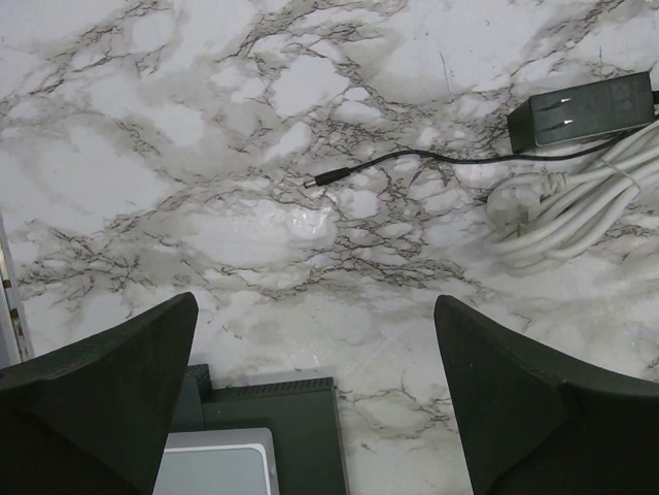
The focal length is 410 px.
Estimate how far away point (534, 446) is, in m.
0.077
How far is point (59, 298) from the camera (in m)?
0.330
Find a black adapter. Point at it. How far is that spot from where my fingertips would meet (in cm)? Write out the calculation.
Where the fingertips would meet: at (314, 303), depth ≈ 14.9 cm
Black adapter: at (614, 105), depth ≈ 24.8 cm
Forward = object depth - fingertip depth = 24.8 - 14.9 = 9.9 cm
Right of the fingertips ≈ 18.2 cm
Down from the fingertips ≈ -11.0 cm
Total distance = √(forward² + right² + down²) = √(9.9² + 18.2² + (-11.0)²) = 23.5 cm
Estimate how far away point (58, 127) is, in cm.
31.8
